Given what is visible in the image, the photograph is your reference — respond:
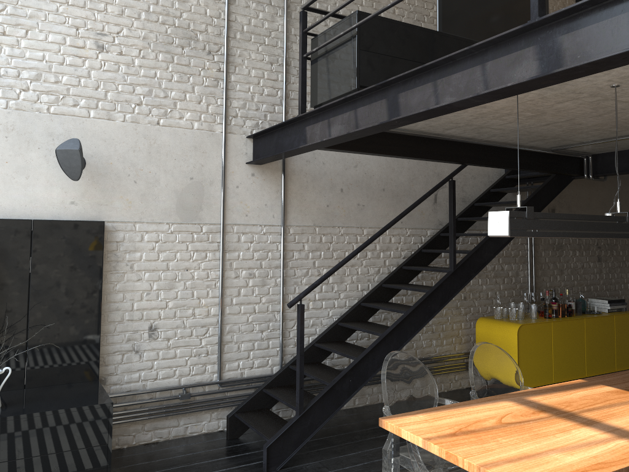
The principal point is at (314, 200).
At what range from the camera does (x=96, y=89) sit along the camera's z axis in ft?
13.8

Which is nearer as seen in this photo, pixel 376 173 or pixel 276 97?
pixel 276 97

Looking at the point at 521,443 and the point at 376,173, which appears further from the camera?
the point at 376,173

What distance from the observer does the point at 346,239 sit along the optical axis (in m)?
5.25

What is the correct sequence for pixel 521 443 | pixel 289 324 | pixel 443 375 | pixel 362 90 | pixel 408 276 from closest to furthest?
pixel 521 443 → pixel 362 90 → pixel 289 324 → pixel 408 276 → pixel 443 375

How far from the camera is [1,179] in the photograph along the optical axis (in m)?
3.84

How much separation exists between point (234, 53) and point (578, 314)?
470 centimetres

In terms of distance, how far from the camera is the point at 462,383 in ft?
19.4

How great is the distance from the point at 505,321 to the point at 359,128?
130 inches

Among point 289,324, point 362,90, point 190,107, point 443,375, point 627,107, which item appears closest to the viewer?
point 362,90

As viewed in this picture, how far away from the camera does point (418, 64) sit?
3724 mm

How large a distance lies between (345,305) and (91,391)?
238 centimetres

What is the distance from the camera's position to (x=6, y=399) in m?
3.52

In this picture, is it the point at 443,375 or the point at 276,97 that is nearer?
the point at 276,97

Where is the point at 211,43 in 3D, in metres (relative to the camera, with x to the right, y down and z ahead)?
(-0.89, -1.35, 4.68)

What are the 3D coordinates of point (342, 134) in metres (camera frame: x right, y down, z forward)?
(0.18, -0.41, 3.41)

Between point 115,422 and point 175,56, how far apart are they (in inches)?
115

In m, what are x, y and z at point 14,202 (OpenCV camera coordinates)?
(-2.14, 0.01, 3.87)

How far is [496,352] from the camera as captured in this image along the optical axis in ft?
11.5

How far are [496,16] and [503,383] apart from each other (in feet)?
9.55

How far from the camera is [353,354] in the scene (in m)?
4.32

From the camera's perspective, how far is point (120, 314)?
4185 mm

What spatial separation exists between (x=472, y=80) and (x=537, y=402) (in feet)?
5.79
